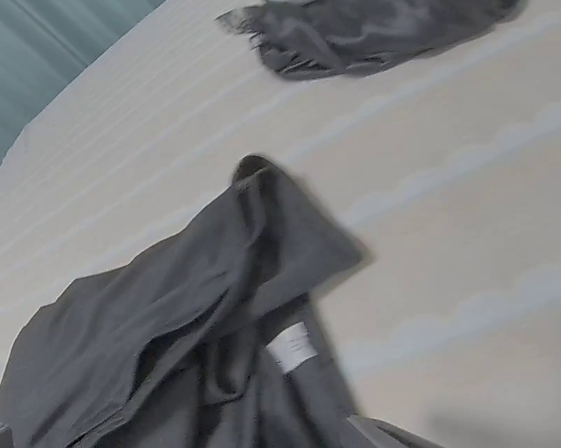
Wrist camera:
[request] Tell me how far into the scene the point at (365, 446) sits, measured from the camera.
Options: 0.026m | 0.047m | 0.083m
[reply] 0.083m
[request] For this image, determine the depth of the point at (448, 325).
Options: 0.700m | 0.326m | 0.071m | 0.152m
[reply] 0.152m
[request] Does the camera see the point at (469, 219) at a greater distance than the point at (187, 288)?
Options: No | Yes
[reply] No
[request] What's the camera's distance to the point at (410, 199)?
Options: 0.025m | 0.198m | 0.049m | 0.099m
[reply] 0.198m
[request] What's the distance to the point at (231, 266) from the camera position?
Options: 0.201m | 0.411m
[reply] 0.201m
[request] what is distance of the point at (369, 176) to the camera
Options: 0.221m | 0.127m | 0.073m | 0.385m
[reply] 0.221m
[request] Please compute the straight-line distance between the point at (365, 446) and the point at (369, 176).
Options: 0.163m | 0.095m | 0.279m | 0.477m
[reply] 0.163m
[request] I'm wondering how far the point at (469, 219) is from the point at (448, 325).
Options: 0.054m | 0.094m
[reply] 0.054m
